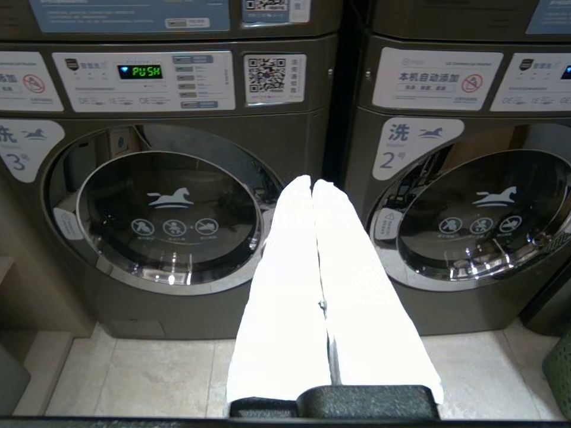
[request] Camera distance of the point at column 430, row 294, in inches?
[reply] approximately 45.4 inches
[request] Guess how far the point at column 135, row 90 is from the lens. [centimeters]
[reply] approximately 65.2 centimeters
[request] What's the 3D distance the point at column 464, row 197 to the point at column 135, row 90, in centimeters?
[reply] approximately 72.1 centimeters
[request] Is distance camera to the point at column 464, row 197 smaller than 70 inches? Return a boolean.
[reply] true
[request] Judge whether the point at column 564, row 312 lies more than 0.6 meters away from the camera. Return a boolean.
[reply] true
